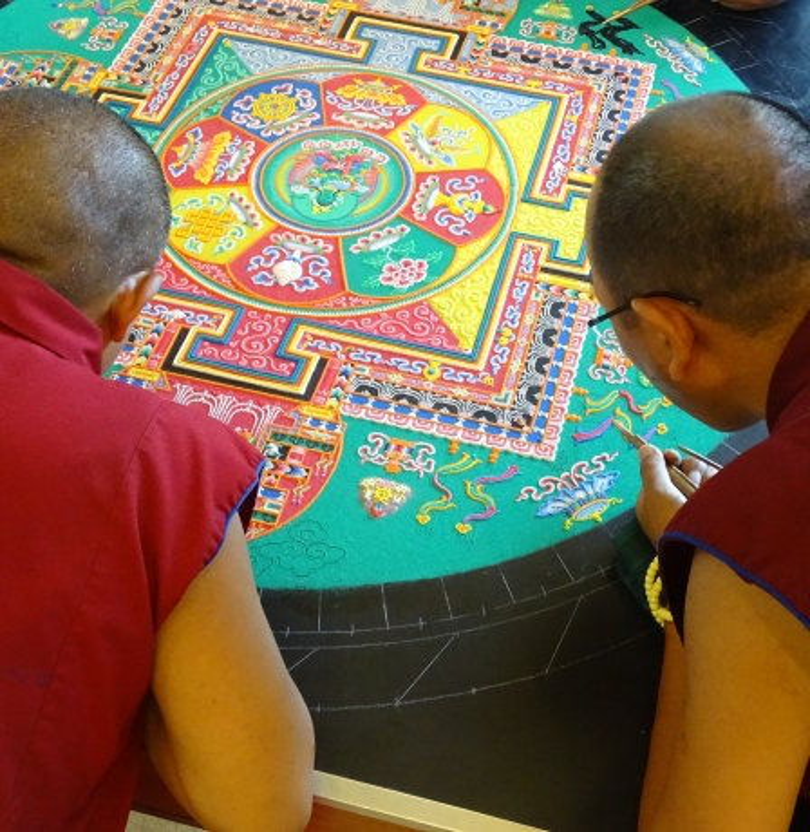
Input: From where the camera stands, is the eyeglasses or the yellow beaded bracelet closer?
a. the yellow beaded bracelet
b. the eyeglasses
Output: b
